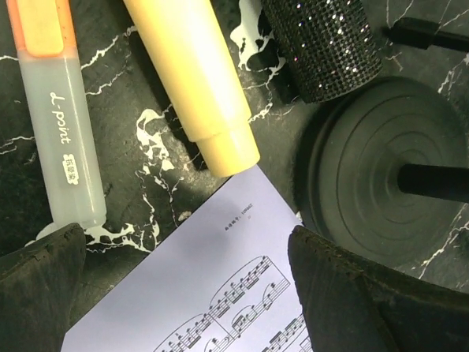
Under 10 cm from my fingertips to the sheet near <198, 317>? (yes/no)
Yes
